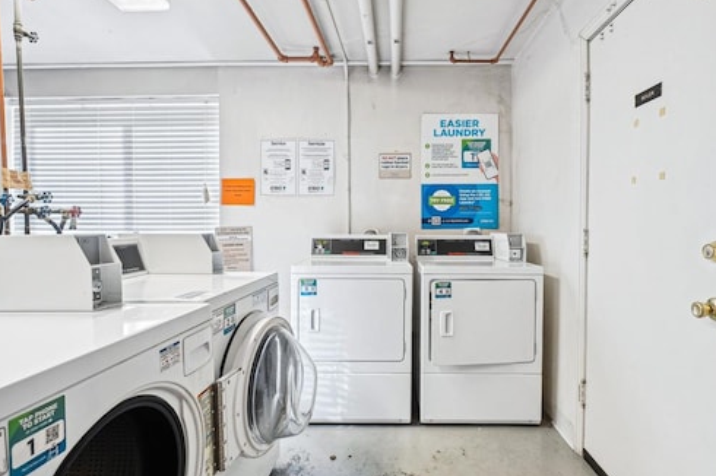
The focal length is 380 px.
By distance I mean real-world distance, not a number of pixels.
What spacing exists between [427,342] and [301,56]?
224 centimetres

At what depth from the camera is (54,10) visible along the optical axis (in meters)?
2.35

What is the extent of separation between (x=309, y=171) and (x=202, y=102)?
1039 mm

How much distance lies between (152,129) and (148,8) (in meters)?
1.16

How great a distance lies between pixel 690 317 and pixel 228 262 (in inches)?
110

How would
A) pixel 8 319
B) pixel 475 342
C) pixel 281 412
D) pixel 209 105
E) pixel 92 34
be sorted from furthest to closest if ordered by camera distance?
pixel 209 105 > pixel 92 34 > pixel 475 342 > pixel 281 412 > pixel 8 319

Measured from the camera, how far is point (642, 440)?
1399 millimetres

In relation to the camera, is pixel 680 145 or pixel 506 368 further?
pixel 506 368

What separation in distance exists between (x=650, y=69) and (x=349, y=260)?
5.88 ft

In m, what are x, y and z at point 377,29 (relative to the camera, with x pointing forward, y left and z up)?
(2.44, -0.14, 1.34)

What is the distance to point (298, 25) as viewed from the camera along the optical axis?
2.44 m

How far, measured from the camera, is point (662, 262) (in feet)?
4.20

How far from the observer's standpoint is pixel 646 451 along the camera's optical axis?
1.37m

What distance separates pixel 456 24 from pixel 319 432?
2.57 meters

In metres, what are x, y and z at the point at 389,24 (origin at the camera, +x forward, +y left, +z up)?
(2.36, -0.20, 1.33)

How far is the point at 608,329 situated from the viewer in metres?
1.63

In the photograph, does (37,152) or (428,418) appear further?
(37,152)

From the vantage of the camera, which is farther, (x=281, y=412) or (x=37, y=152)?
(x=37, y=152)

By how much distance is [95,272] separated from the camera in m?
1.07

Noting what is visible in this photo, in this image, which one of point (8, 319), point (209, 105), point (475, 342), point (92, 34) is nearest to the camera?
point (8, 319)

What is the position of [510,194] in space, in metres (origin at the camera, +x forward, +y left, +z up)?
(2.88, -1.19, 0.33)

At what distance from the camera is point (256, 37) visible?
2.61 m

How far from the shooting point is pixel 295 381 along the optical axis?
179 cm
